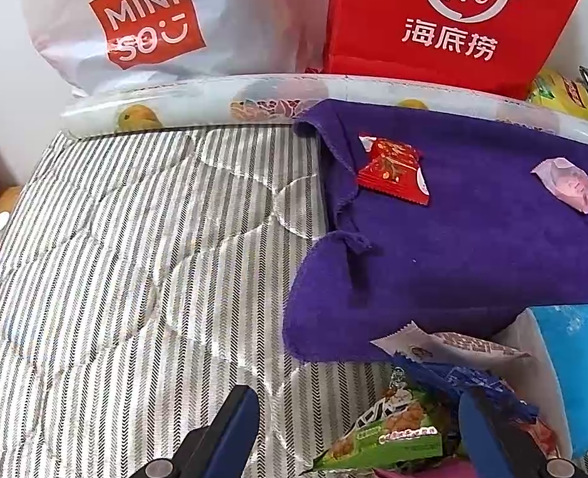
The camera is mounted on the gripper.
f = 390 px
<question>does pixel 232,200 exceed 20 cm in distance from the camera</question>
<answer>yes</answer>
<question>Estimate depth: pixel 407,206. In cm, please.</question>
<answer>28.3</answer>
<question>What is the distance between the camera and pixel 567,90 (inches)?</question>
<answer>15.3</answer>
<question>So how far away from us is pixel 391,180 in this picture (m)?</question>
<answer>0.277</answer>
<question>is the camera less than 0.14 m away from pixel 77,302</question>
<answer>no</answer>
